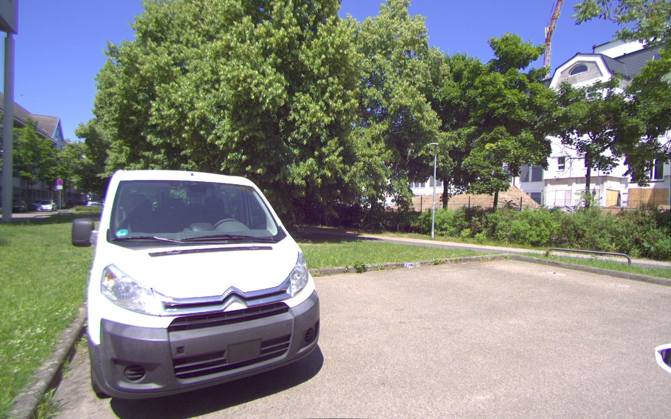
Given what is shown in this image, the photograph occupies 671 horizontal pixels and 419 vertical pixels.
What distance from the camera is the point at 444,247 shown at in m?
13.6

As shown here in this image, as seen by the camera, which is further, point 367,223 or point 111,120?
point 367,223

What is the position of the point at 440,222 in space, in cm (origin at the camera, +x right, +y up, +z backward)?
(546, -53, -1828)

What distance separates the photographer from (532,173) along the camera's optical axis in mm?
50563

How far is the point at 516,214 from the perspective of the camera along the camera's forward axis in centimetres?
1602

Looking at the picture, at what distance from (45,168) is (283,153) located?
5144 centimetres

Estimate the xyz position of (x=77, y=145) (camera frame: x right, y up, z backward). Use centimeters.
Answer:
(-2539, 621, -3354)

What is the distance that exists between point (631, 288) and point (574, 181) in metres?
42.4

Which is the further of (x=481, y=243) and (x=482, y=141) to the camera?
(x=482, y=141)

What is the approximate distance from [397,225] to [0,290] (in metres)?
18.1

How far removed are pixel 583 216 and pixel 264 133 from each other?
12.8m

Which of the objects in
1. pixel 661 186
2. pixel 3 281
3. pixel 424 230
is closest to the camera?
pixel 3 281

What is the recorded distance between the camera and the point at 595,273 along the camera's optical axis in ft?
28.1

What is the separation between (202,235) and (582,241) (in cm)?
1440

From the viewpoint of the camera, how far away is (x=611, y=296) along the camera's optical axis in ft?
20.9

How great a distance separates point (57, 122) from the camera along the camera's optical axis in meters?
73.4

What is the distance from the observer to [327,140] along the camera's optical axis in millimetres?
12874

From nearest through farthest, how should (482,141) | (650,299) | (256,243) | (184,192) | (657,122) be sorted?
(256,243), (184,192), (650,299), (657,122), (482,141)

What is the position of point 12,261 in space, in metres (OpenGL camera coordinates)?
(-6.38, -0.93, -6.74)

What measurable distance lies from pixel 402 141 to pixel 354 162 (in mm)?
9579

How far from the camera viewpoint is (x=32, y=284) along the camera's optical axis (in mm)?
5627

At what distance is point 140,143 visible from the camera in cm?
1732

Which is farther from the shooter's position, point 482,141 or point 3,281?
point 482,141
